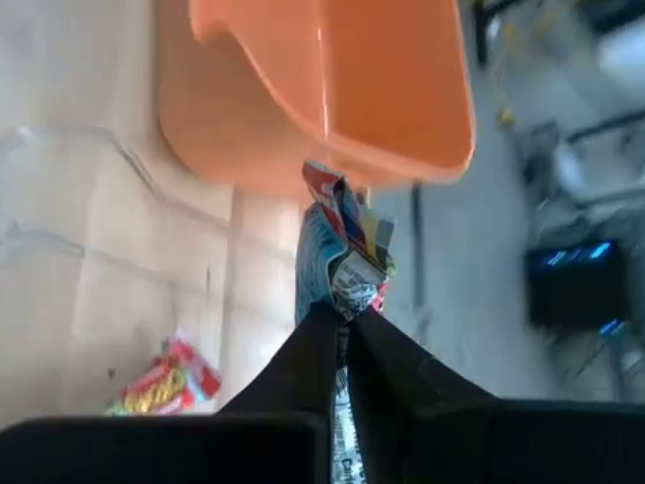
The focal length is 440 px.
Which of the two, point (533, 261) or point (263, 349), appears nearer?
point (263, 349)

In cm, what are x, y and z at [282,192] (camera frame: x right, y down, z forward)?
(-2.9, -3.5, 31.2)

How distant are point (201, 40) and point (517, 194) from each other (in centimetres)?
283.2

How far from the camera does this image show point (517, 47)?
3018mm

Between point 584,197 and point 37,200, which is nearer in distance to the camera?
point 37,200

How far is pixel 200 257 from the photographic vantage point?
0.279 m

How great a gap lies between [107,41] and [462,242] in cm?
209.9

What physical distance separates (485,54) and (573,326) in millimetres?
1720

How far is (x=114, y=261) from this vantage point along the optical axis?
24.2 centimetres

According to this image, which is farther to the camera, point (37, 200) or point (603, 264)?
point (603, 264)

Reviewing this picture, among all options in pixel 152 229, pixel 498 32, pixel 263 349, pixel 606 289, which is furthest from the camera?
pixel 498 32

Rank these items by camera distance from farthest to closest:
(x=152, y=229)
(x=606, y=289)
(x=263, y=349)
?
(x=606, y=289) → (x=263, y=349) → (x=152, y=229)

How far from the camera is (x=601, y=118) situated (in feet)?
9.086

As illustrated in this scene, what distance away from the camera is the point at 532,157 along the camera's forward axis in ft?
9.803

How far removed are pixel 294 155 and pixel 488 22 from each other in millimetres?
3190

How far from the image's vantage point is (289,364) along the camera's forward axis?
0.072 m

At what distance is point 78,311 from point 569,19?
337.2 centimetres

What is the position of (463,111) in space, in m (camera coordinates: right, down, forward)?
(0.094, -0.088, 0.305)

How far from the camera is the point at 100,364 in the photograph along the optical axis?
0.227 metres

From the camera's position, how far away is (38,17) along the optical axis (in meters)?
0.238

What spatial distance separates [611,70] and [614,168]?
0.581 meters

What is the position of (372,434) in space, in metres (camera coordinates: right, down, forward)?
(0.008, 0.033, 0.076)

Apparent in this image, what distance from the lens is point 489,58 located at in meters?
2.919
